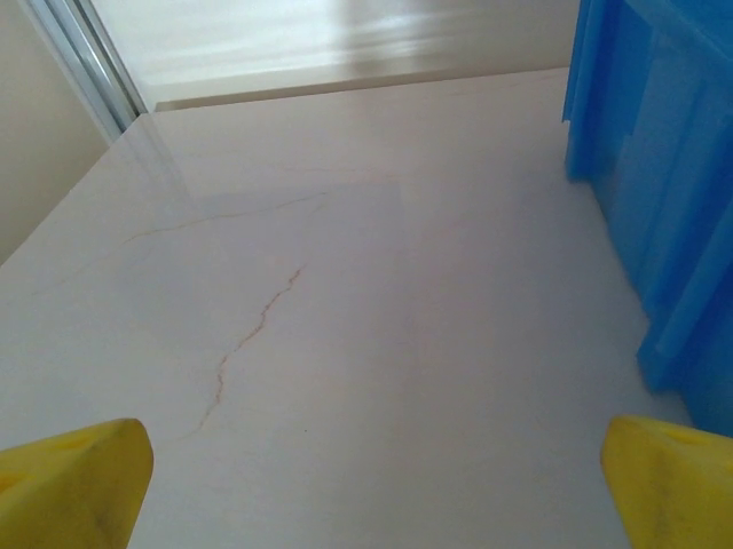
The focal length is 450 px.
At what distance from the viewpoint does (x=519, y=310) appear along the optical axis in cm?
20.4

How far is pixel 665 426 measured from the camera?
0.084 meters

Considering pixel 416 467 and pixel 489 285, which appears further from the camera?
pixel 489 285

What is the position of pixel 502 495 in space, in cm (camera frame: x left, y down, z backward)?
(-4.6, 7.5, -15.1)

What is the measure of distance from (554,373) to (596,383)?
0.60 inches

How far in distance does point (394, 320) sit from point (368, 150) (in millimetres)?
160

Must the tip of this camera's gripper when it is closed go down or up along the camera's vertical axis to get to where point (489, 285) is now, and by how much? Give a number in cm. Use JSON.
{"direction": "up", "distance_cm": 2.9}

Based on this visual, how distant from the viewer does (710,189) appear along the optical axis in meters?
0.120

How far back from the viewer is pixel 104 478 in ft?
0.265

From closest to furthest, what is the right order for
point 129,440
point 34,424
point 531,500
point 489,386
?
1. point 129,440
2. point 531,500
3. point 489,386
4. point 34,424

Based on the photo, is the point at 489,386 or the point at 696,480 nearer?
the point at 696,480

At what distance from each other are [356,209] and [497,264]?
94 mm

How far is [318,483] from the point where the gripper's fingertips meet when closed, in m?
0.083

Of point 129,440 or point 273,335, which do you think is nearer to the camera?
point 129,440

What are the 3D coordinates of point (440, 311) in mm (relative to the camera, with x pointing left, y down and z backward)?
(-34, 18, -210)

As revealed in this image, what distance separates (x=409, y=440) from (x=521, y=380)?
0.168 ft

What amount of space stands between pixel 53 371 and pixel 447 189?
23.5 cm

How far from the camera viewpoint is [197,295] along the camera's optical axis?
0.243 m

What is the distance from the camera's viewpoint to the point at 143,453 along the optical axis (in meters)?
0.093

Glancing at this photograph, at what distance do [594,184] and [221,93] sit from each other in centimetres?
36.8

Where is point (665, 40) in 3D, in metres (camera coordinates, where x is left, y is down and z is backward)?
(-0.097, -0.076, -0.144)

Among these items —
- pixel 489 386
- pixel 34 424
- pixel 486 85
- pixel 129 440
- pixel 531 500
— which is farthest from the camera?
pixel 486 85

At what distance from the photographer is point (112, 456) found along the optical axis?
0.083m

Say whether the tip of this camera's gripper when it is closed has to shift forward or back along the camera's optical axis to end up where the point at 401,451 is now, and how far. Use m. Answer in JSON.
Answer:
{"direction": "forward", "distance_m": 0.073}

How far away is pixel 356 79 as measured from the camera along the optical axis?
1.420ft

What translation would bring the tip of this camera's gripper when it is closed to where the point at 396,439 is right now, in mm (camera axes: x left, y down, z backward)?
(-10, 28, -77)

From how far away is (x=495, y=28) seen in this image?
1.287 feet
